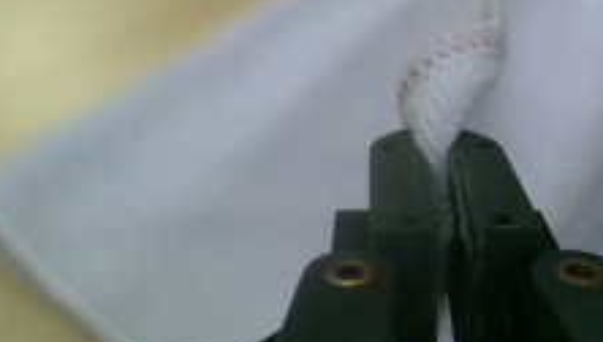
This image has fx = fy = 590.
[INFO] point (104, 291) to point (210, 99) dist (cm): 12.7
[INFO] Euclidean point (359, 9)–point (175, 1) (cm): 12.8
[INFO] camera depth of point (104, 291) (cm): 27.0
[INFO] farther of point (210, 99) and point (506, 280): point (210, 99)
